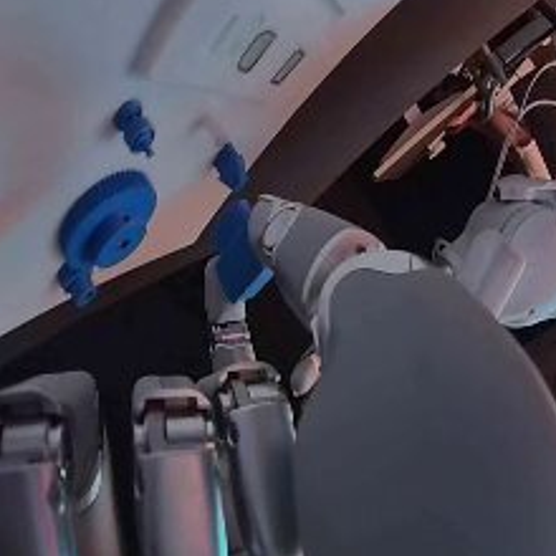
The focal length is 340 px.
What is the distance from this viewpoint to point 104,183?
0.170 m

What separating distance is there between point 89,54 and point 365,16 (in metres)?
0.174

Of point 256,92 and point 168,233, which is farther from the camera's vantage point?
point 168,233

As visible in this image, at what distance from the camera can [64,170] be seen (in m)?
0.142

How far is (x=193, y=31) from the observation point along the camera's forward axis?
126 mm

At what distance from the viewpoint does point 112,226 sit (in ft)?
0.587

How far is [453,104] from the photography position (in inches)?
51.95

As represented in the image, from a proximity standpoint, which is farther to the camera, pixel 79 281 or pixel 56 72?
pixel 79 281

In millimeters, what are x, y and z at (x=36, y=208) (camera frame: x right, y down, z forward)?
(-116, -30, 143)

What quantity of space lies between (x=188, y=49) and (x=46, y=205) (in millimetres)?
90

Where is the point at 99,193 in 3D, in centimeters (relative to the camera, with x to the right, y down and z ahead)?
(-9.4, -3.8, 16.8)

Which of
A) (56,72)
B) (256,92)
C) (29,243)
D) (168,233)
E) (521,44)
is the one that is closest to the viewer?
(56,72)

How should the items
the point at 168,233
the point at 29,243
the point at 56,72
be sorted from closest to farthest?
the point at 56,72 < the point at 29,243 < the point at 168,233

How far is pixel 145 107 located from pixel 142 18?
4.6 cm

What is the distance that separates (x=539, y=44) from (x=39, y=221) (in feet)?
5.089

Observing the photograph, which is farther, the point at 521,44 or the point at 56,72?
the point at 521,44

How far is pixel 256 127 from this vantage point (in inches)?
10.08

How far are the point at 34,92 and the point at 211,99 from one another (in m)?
0.105

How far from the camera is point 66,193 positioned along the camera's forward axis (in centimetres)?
15.5

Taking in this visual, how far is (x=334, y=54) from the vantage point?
0.742 feet

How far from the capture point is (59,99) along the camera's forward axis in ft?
0.365

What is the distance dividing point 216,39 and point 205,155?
10.2 centimetres

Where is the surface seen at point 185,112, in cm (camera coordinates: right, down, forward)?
(-5.1, -7.4, 18.1)
